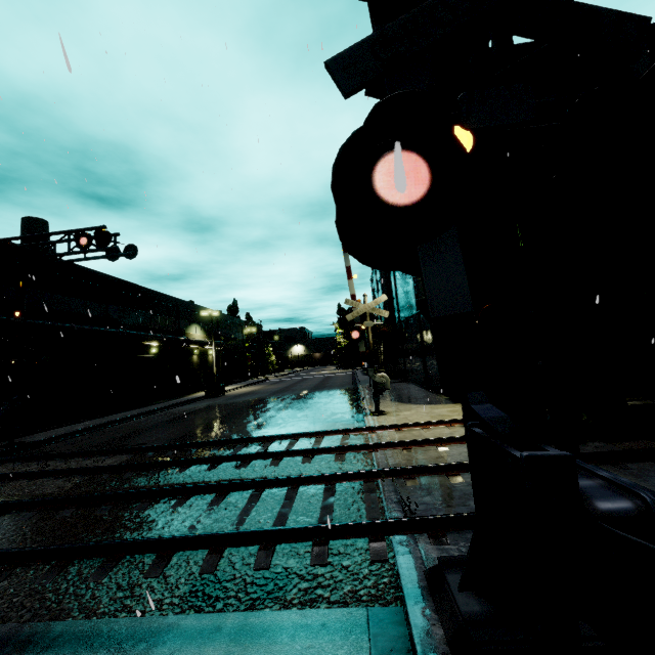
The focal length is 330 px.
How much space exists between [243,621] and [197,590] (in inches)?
31.3

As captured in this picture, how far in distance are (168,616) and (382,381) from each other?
10648 mm

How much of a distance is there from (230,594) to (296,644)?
1.08m

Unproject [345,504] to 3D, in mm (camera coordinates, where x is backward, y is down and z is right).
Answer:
(-5902, 3182, 323)

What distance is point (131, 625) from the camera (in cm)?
376

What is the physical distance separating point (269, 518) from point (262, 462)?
3442mm

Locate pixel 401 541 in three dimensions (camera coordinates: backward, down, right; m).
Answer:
(-4.39, 2.88, 1.00)

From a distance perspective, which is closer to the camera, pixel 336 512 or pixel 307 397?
pixel 336 512

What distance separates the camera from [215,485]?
272 inches

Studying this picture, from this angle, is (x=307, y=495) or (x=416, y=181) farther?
(x=307, y=495)

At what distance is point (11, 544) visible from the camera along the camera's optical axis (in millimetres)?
5613

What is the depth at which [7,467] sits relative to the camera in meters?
11.3

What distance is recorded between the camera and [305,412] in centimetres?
1783

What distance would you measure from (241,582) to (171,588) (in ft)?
2.93

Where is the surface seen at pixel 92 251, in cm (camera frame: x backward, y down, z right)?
(-1317, -307, -945)

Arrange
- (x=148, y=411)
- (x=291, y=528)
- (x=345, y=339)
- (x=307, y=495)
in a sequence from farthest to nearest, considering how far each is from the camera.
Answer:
(x=345, y=339)
(x=148, y=411)
(x=307, y=495)
(x=291, y=528)

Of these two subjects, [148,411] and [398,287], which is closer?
[148,411]

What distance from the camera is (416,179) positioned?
5.75 ft

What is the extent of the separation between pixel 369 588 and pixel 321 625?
650 mm

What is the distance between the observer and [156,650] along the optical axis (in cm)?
339

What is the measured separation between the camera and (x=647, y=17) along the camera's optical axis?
1889mm

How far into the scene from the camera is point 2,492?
29.1ft

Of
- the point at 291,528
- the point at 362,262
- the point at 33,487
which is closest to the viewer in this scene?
the point at 362,262
